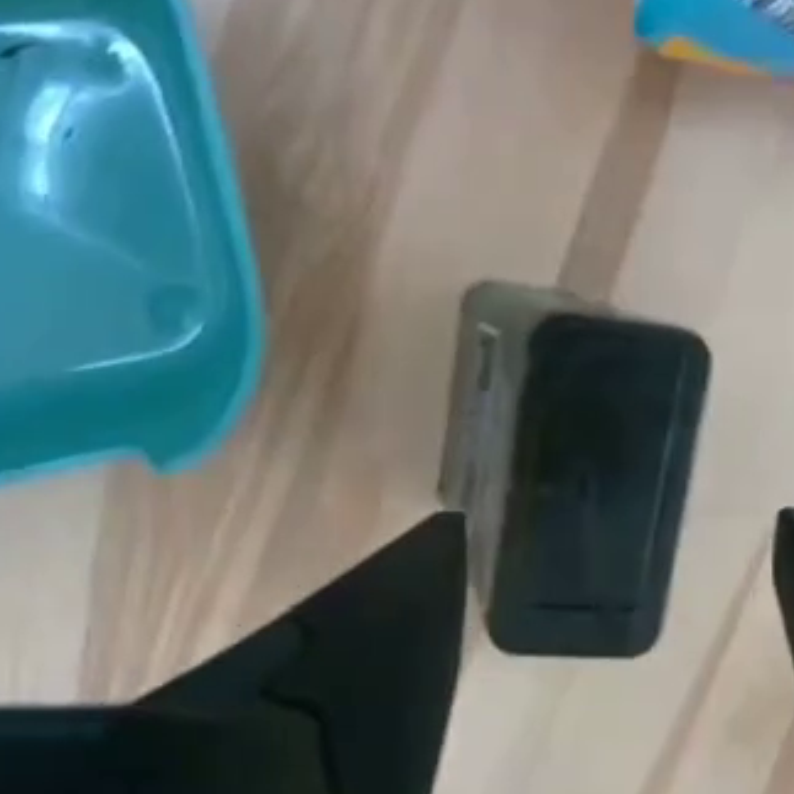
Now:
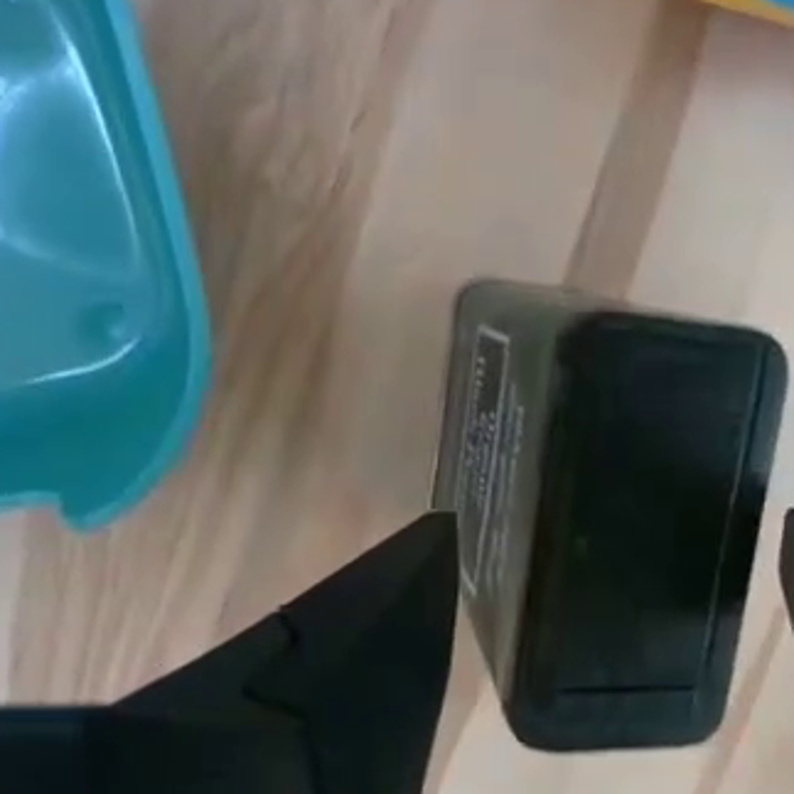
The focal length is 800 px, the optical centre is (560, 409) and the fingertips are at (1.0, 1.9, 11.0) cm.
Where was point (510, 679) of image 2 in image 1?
[490, 598]
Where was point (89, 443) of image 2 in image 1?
[165, 407]
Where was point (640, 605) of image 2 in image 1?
[590, 538]
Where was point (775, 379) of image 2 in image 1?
[699, 372]
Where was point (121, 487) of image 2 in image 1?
[197, 439]
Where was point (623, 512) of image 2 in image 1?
[577, 468]
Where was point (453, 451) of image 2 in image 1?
[458, 425]
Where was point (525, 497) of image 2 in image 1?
[504, 459]
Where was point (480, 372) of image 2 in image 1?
[479, 359]
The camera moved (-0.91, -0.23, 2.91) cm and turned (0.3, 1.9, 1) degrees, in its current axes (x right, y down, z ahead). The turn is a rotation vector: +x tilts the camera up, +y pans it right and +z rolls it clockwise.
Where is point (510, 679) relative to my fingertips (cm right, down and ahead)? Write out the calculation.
Same point in image 1: (490, 598)
Lens distortion: small
Without the rotation = (490, 598) rotated by (-0.3, -1.9, -1) degrees = (466, 605)
Shift in y = 605 − 679 = -74 px
Pixels from centre = 605 − 409 = 196 px
Depth = (focal length × move down − pixels from centre × move ahead) / shift = (800 × (-0.23) − 196 × 2.91) / (-74) = (-184 − 570.36) / (-74) = -754.36 / (-74) = 10.2 cm
Right of the camera = (x − centre x) × depth / focal length = (510 − 560) × 10.2 / 800 = -0.6 cm
Down from the camera = (y − centre y) × depth / focal length = (679 − 409) × 10.2 / 800 = 3.4 cm
Offset = (right, down, depth) − fingertips = (-0.6, 3.4, 10.2) − (1.0, 1.9, 11.0) = (-1.6, 1.5, -0.8) cm
If I closed now, would that point be between the fingertips? maybe
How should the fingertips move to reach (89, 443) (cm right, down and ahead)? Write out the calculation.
Same point in image 1: (165, 407)
Lens distortion: small
Without the rotation = (165, 407) rotated by (-0.3, -1.9, -1) degrees = (131, 418)
Shift in x = 131 − 89 = 42 px
Pixels from centre = 131 − 560 = -429 px
Depth = (focal length × move right − pixels from centre × move ahead) / shift = (800 × (-0.91) − (-429) × 2.91) / 42 = (-728 − (-1248.39)) / 42 = 520.39 / 42 = 12.4 cm
Right of the camera = (x − centre x) × depth / focal length = (89 − 560) × 12.4 / 800 = -7.3 cm
Down from the camera = (y − centre y) × depth / focal length = (443 − 409) × 12.4 / 800 = 0.5 cm
Offset = (right, down, depth) − fingertips = (-7.3, 0.5, 12.4) − (1.0, 1.9, 11.0) = (-8.3, -1.4, 1.4) cm
If I closed now, would that point be between the fingertips? no
